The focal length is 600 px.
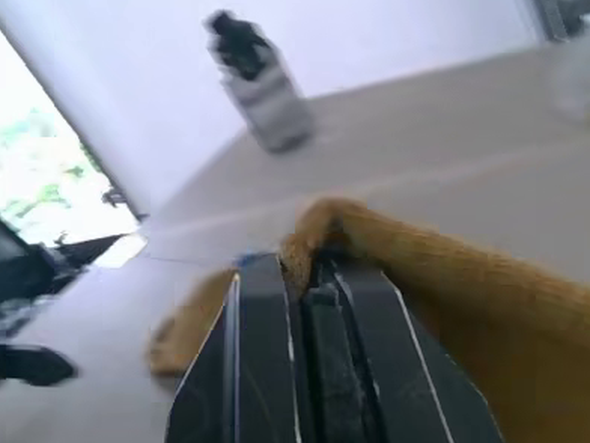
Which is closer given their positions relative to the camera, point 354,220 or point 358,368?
point 358,368

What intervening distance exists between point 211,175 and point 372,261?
75.4 centimetres

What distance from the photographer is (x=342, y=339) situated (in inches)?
2.88

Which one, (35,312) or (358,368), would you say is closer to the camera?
(358,368)

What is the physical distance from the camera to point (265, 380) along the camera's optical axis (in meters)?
0.065

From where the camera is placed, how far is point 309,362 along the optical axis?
7.1 centimetres

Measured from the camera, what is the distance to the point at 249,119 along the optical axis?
2.660 feet

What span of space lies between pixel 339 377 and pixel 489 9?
888 millimetres

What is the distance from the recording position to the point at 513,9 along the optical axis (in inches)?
33.04

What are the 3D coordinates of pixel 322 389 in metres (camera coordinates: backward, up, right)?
(-0.067, -0.019, 0.003)

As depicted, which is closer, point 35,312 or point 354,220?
point 354,220

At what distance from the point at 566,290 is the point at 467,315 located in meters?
0.015

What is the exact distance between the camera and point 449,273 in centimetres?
9.3

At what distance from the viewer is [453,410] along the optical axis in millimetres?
64

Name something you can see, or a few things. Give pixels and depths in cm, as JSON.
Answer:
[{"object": "sock", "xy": [488, 324], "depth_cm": 9.7}]

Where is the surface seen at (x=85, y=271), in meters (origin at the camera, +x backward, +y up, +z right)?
(-0.787, -0.069, -0.286)

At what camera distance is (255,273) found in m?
0.088

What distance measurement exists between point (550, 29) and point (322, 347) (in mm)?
864
